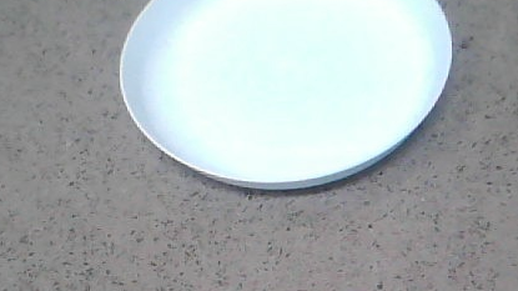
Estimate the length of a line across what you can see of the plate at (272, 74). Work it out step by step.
Real size ~ 17.8 cm
Opposite edges: (120, 74), (447, 74)
Size in pixels = 447 - 120 = 327 px
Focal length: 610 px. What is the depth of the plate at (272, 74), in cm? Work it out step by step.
Distance = focal length * real size / size in pixels = 610 * 17.8 / 327 = 33.2 cm
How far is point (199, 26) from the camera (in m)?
0.378
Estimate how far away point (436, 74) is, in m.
0.330
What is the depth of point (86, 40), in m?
0.384
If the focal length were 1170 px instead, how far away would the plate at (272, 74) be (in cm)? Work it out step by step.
Distance = focal length * real size / size in pixels = 1170 * 17.8 / 327 = 63.7 cm
